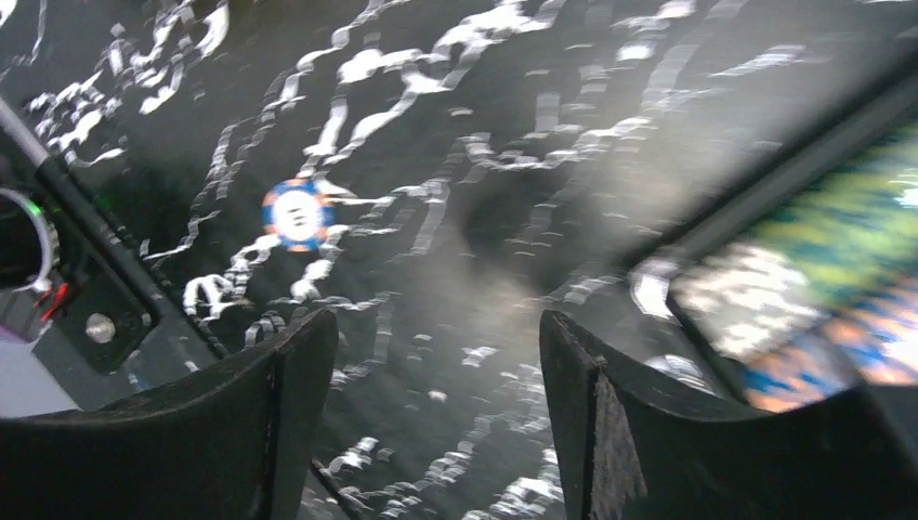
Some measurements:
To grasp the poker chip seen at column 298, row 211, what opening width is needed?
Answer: Roughly 0.041 m
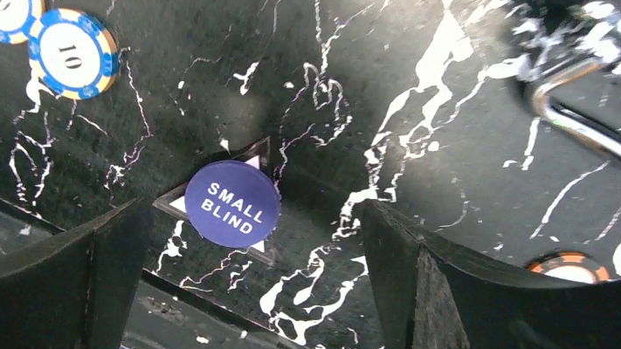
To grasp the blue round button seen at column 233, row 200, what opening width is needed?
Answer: Roughly 0.047 m
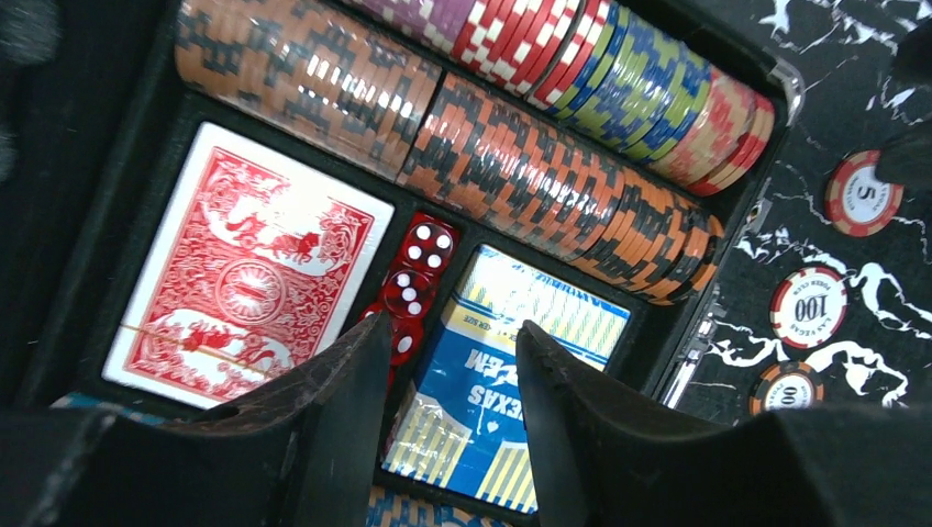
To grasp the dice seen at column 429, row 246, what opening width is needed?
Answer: Roughly 0.017 m
